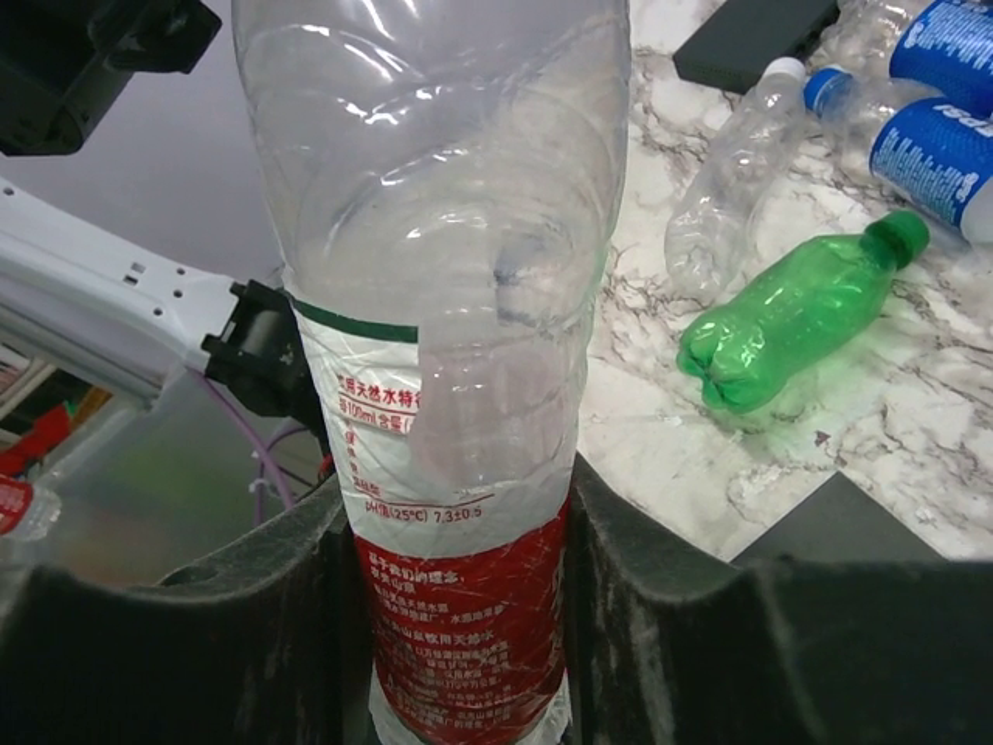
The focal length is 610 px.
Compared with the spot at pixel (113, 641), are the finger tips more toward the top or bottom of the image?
top
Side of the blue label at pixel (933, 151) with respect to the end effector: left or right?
right
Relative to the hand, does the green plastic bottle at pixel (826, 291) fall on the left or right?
right
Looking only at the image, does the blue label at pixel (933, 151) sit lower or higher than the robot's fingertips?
higher
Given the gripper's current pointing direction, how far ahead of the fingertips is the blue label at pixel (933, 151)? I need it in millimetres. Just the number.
227
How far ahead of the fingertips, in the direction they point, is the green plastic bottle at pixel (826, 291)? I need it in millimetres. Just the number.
162
